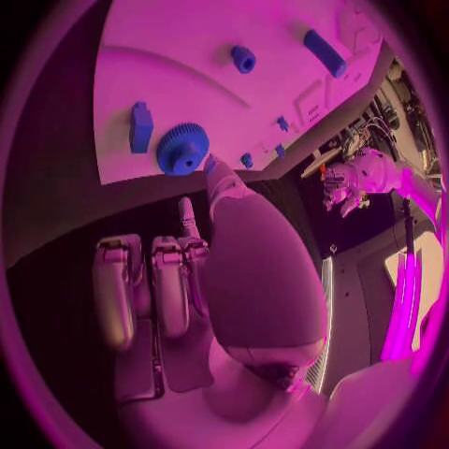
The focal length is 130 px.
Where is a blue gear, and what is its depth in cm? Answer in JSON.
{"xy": [182, 149], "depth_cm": 11.2}
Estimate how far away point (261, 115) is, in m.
0.14
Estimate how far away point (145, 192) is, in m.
0.17
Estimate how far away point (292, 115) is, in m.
0.17
